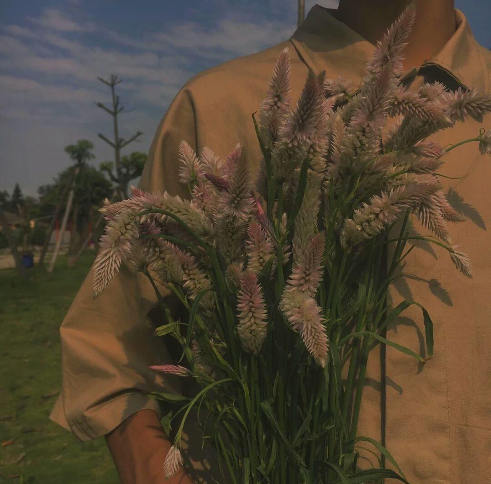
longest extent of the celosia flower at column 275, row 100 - 80 millimeters
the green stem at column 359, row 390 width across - 5 millimeters
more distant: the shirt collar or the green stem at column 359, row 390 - the shirt collar
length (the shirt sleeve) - 372 millimeters
